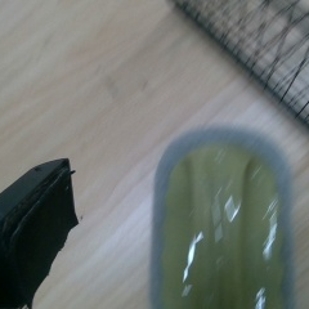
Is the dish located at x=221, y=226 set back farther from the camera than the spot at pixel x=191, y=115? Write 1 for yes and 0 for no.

0

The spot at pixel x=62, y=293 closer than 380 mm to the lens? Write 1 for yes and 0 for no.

1

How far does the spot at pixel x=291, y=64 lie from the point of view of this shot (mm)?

181 mm

